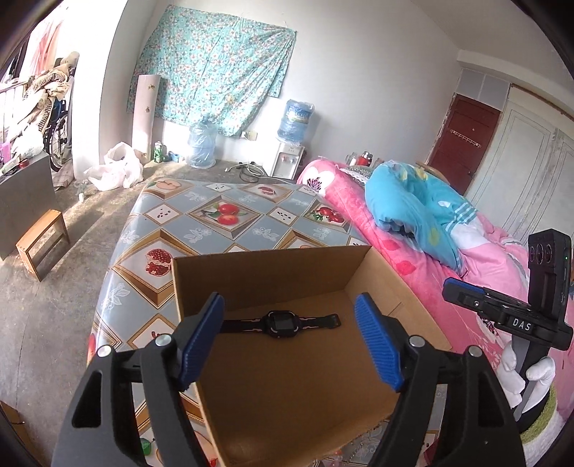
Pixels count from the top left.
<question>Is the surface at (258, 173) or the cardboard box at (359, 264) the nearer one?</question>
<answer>The cardboard box at (359, 264)</answer>
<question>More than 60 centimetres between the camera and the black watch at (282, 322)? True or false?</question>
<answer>False</answer>
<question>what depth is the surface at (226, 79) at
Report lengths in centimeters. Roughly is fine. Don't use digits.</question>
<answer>One hundred fifty centimetres</answer>
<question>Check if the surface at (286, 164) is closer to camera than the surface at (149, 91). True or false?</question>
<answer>False</answer>
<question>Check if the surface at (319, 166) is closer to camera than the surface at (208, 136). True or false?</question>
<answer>True</answer>
